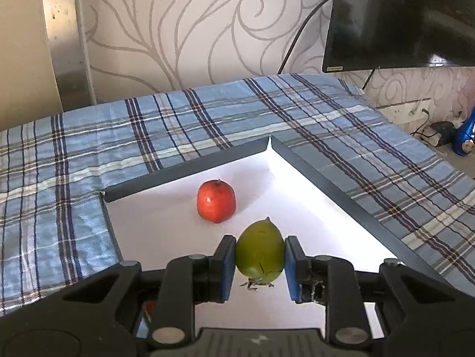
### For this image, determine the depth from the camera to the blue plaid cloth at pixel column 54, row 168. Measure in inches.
Looking through the camera, the blue plaid cloth at pixel column 54, row 168 is about 11.8 inches away.

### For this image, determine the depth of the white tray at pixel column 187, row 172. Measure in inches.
Looking through the camera, the white tray at pixel column 187, row 172 is about 10.6 inches away.

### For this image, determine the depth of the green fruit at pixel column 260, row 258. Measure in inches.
Looking through the camera, the green fruit at pixel column 260, row 258 is about 5.2 inches away.

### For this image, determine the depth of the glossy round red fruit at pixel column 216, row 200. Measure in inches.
Looking through the camera, the glossy round red fruit at pixel column 216, row 200 is about 9.8 inches away.

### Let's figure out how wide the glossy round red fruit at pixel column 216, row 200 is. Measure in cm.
The glossy round red fruit at pixel column 216, row 200 is approximately 3.3 centimetres in width.

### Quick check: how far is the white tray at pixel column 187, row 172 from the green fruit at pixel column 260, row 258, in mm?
From the white tray at pixel column 187, row 172 to the green fruit at pixel column 260, row 258 it is 156 millimetres.

